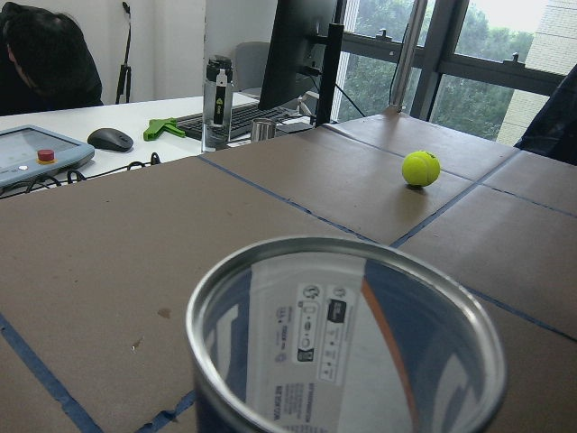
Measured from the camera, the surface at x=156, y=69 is 2455 mm away.
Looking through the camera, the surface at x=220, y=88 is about 956 mm away.
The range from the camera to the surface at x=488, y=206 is 745 mm.
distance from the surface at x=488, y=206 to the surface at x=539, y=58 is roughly 2015 mm
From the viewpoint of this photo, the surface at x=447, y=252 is 575 mm away.
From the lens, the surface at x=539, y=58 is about 2268 mm away.
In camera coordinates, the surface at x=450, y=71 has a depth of 2524 mm.
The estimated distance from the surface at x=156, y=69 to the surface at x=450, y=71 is 1749 mm.
